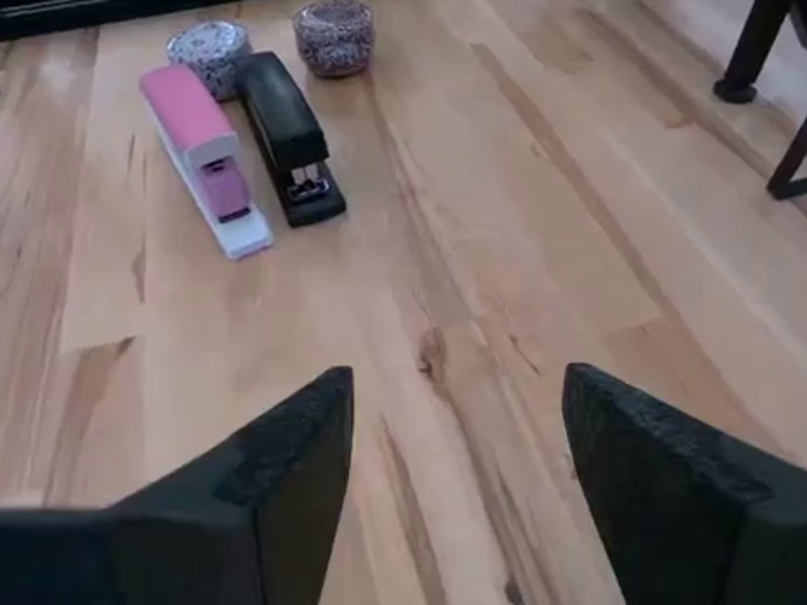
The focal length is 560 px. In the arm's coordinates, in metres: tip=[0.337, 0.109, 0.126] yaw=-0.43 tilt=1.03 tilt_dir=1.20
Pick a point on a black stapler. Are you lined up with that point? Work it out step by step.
Black stapler: at (289, 135)
Going straight down, the gripper lands at: (477, 562)
Error right in the image ~ -0.089 m
Error up in the image ~ 0.203 m
Image right, in the arm's axes = (cos(yaw), sin(yaw)) = (cos(-0.43), sin(-0.43)) = (0.909, -0.417)
Image up, in the arm's axes = (-sin(yaw), cos(yaw)) = (0.417, 0.909)
Move = error right * image right + error up * image up = -0.089 * (0.909, -0.417) + 0.203 * (0.417, 0.909) = (0.004, 0.222) m
Goal = tip + move = (0.337, 0.109) + (0.004, 0.222) = (0.341, 0.331) m
Length of the move = sqrt(0.004**2 + 0.222**2) = 0.222 m
Lined up (within 0.02 m)? 0.222 >= 0.02, so no
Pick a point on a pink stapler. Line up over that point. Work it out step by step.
Pink stapler: at (194, 127)
Going straight down, the gripper lands at: (477, 562)
Error right in the image ~ -0.131 m
Error up in the image ~ 0.191 m
Image right, in the arm's axes = (cos(yaw), sin(yaw)) = (cos(-0.43), sin(-0.43)) = (0.909, -0.417)
Image up, in the arm's axes = (-sin(yaw), cos(yaw)) = (0.417, 0.909)
Move = error right * image right + error up * image up = -0.131 * (0.909, -0.417) + 0.191 * (0.417, 0.909) = (-0.039, 0.228) m
Goal = tip + move = (0.337, 0.109) + (-0.039, 0.228) = (0.298, 0.337) m
Length of the move = sqrt((-0.039)**2 + 0.228**2) = 0.231 m
Lined up before the move (within 0.02 m)? 0.231 >= 0.02, so no
